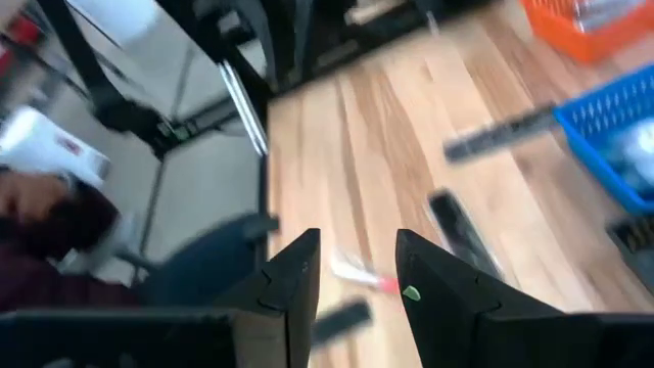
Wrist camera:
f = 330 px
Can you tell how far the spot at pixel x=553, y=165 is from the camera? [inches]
13.2 inches

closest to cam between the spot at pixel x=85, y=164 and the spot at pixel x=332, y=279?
the spot at pixel x=332, y=279

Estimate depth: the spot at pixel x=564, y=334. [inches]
1.6 inches

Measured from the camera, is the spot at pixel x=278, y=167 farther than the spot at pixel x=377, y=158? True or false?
true

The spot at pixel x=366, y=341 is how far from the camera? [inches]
13.3 inches

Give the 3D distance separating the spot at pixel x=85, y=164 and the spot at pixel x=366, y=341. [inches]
107.9 inches

